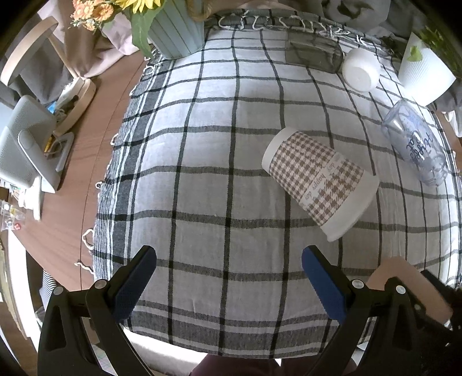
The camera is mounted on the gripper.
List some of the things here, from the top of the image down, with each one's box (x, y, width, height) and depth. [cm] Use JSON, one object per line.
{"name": "checkered tablecloth", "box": [94, 13, 368, 345], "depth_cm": 19.3}
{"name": "houndstooth paper cup", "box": [262, 128, 117, 114], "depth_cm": 11.0}

